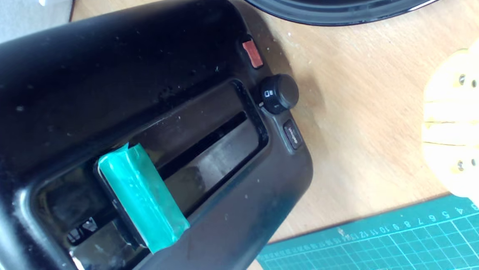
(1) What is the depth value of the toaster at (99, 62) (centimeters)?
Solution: 20 cm
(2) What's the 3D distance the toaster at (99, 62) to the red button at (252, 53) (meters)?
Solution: 0.15 m
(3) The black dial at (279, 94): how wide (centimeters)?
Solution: 4 cm
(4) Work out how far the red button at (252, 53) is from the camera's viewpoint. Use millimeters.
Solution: 304 mm
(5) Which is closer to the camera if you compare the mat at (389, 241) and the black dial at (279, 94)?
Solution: the black dial
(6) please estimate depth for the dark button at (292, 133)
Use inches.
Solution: 13 in
